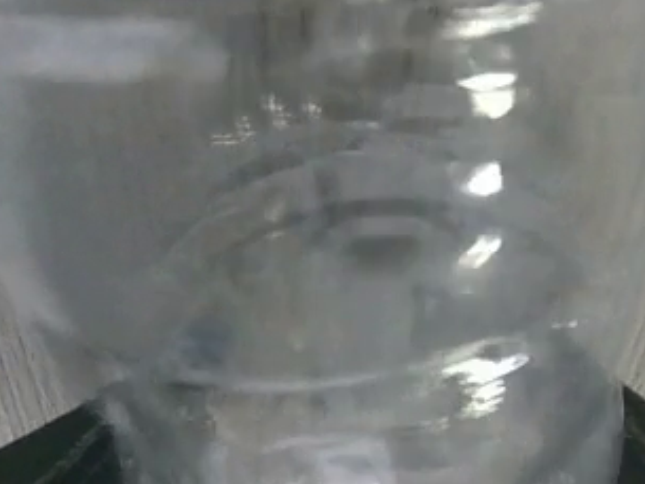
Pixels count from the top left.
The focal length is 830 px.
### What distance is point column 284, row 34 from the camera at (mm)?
97

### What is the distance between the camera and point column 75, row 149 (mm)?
113

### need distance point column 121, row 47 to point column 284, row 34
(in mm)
20

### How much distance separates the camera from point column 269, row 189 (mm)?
106

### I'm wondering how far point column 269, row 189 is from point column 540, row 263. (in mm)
40

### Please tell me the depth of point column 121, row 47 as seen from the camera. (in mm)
102

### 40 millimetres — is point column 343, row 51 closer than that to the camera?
no

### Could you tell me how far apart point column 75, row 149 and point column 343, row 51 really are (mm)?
39

